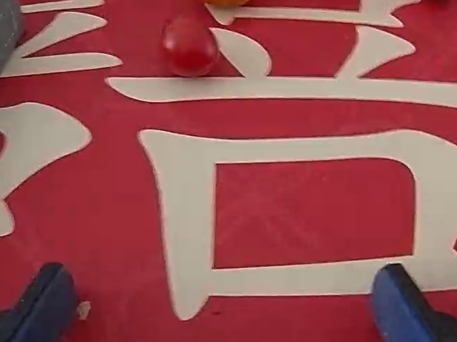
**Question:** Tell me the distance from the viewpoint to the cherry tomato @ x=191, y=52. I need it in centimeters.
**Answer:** 15.9 cm

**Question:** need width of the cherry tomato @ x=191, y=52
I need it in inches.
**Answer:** 0.8 in

